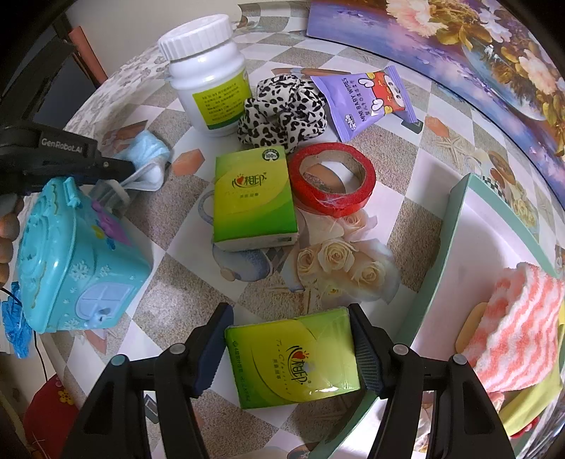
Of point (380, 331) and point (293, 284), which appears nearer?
point (380, 331)

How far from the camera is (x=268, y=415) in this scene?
109 mm

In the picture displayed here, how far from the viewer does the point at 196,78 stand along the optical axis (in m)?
0.101

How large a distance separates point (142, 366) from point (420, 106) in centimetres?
30.6

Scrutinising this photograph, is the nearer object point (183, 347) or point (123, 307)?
point (183, 347)

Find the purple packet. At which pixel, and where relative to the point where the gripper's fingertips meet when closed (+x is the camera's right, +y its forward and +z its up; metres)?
(367, 102), offset (0.063, 0.005, 0.151)

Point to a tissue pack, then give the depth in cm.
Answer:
(293, 360), 9.2 cm

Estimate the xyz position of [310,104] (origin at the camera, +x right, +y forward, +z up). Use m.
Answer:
(0.018, 0.135, 0.107)

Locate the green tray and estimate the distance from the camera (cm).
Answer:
(456,208), 10.9 cm

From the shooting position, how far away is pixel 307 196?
0.128 meters

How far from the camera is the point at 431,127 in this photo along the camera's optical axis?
15.6 centimetres

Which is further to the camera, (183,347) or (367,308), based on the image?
(367,308)

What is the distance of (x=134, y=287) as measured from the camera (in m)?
0.125

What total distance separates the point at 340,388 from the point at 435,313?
8.2 cm

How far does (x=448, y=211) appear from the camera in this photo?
12.7cm

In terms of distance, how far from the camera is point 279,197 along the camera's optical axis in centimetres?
12.0

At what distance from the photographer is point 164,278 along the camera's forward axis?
0.447 ft

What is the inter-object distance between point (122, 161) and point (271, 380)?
19.1 centimetres

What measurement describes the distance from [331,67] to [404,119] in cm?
11.4

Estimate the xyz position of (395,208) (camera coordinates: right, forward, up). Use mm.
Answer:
(77, 138, 29)
